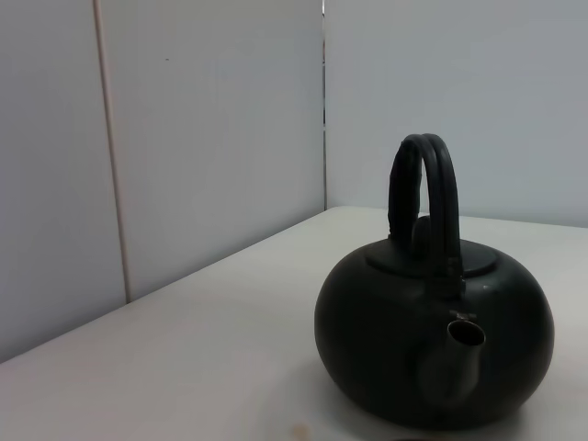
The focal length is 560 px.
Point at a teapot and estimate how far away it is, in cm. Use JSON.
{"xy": [434, 325], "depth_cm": 26.9}
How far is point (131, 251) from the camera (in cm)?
50.0
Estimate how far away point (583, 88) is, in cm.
64.5
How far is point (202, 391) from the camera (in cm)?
35.4
